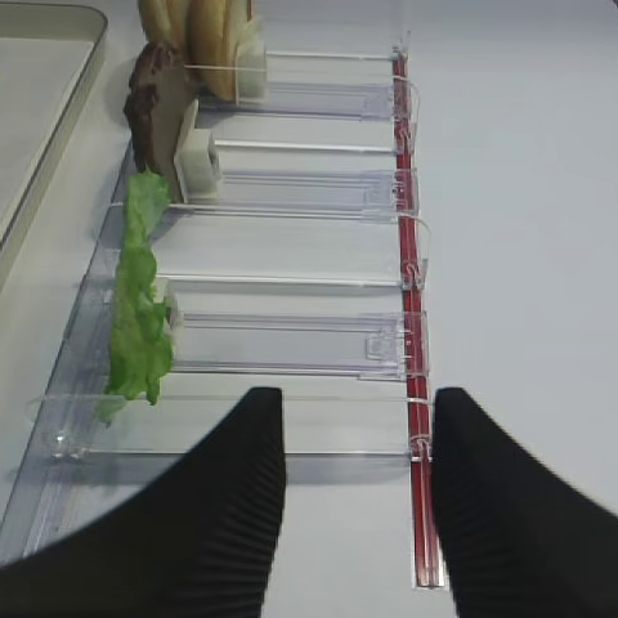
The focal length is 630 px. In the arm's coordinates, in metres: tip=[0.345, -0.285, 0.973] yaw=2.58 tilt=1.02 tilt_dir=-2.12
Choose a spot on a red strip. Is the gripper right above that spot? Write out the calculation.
Red strip: at (413, 386)
Going straight down, the gripper lands at: (364, 602)
Offset right in the picture: about 0.026 m
Offset up in the picture: about 0.100 m
Picture right, in the arm's axes = (cos(yaw), sin(yaw)) = (cos(2.58), sin(2.58)) = (-0.846, 0.533)
Picture up, in the arm's axes = (-sin(yaw), cos(yaw)) = (-0.533, -0.846)
Move = offset right * picture right + offset up * picture up = 0.026 * (-0.846, 0.533) + 0.100 * (-0.533, -0.846) = (-0.075, -0.071) m
New position = tip + move = (0.345, -0.285) + (-0.075, -0.071) = (0.270, -0.356) m
Length of the move = sqrt((-0.075)^2 + (-0.071)^2) = 0.103 m
Lined up (within 0.02 m)? 0.103 >= 0.02, so no
